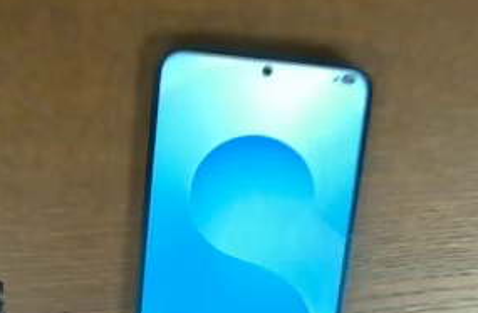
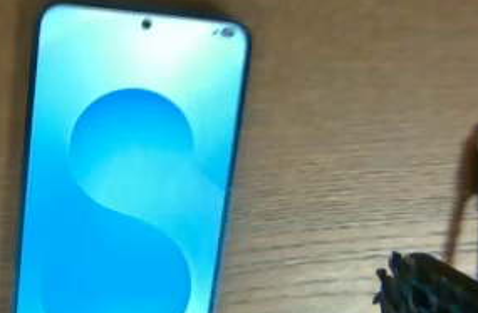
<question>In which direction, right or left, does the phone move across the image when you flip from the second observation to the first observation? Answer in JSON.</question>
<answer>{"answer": "right"}</answer>
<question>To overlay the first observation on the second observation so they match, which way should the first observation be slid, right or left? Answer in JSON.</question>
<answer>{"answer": "left"}</answer>
